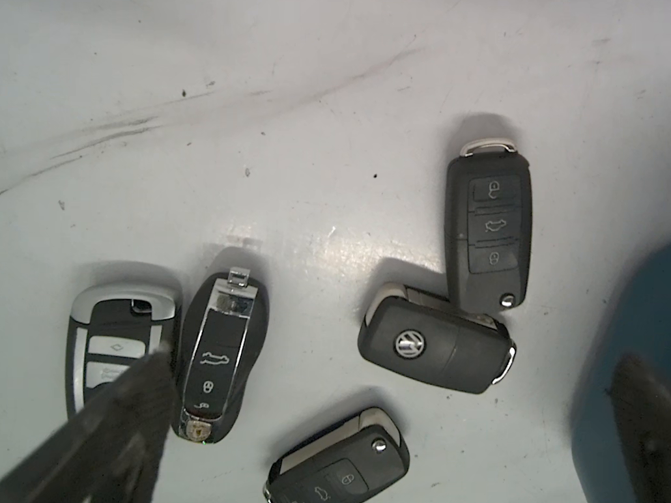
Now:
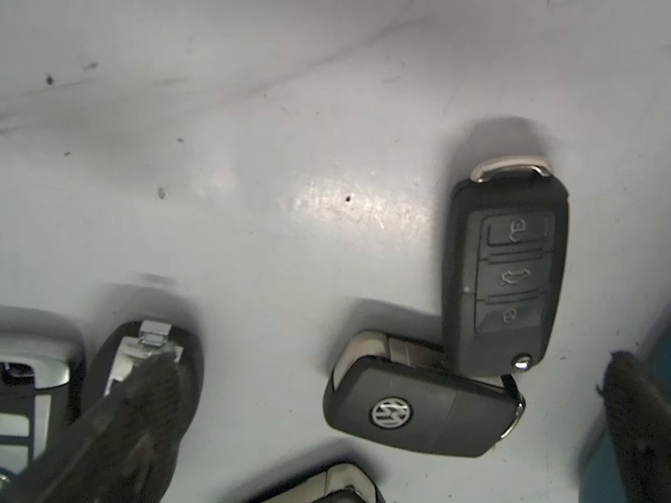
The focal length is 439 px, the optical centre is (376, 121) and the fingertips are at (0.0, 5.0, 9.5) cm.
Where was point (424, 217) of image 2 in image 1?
[429, 189]
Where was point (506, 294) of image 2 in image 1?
[490, 240]
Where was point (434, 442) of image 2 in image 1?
[444, 374]
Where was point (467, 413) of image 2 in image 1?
[469, 348]
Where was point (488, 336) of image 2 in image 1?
[479, 275]
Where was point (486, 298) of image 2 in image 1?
[475, 243]
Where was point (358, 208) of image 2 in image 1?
[382, 183]
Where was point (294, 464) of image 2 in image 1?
[332, 411]
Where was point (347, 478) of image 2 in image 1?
[376, 419]
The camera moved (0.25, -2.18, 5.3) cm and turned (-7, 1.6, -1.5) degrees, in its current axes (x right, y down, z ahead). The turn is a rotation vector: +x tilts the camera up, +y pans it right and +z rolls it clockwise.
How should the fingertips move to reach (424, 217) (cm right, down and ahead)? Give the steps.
In image 1: (429, 189)
Lens distortion: small
Corrected for the turn = (429, 189) rotated by (7, -1.6, 1.5) degrees = (415, 136)
Disparity in y = 136 - 217 = -81 px
Pixels from centre = 136 - 121 = 15 px
Depth = (focal length × move down - pixels from centre × move ahead) / disparity = (439 × (-2.18) - 15 × 5.3) / (-81) = (-957.02 - 79.5) / (-81) = -1036.52 / (-81) = 12.8 cm
Right of the camera ≈ 1.4 cm
Down from the camera ≈ 2.6 cm
Offset = (right, down, depth) - fingertips = (1.4, 2.6, 12.8) - (0.0, 5.0, 9.5) = (1.4, -2.4, 3.3) cm
Between the fingers? no
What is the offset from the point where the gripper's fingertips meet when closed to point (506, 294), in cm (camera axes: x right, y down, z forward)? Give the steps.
In image 1: (490, 240)
Lens distortion: small
Corrected for the turn = (490, 240) rotated by (7, -1.6, 1.5) degrees = (472, 186)
Disparity in y = 186 - 294 = -108 px
Pixels from centre = 186 - 121 = 65 px
Depth = (focal length × move down - pixels from centre × move ahead) / disparity = (439 × (-2.18) - 65 × 5.3) / (-108) = (-957.02 - 344.5) / (-108) = -1301.52 / (-108) = 12.1 cm
Right of the camera ≈ 3.5 cm
Down from the camera ≈ 4.4 cm
Offset = (right, down, depth) - fingertips = (3.5, 4.4, 12.1) - (0.0, 5.0, 9.5) = (3.5, -0.6, 2.6) cm
Between the fingers? no
